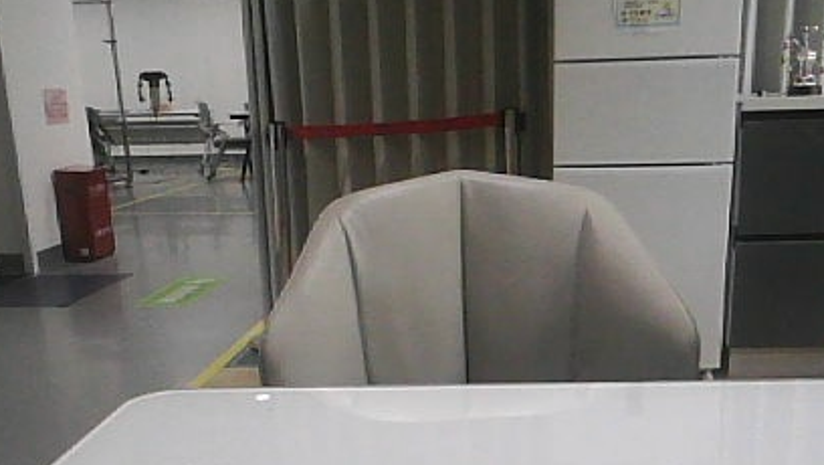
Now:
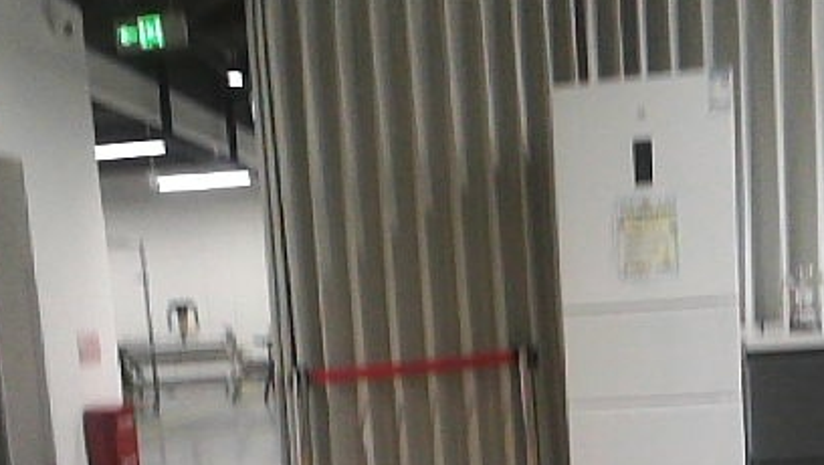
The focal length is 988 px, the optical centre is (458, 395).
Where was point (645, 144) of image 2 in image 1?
out of view
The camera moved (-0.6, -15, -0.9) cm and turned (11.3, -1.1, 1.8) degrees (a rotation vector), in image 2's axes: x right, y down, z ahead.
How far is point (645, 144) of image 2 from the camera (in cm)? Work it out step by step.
Match in image 1: out of view, so can't triangulate
Estimated depth ≈ 334.3 cm
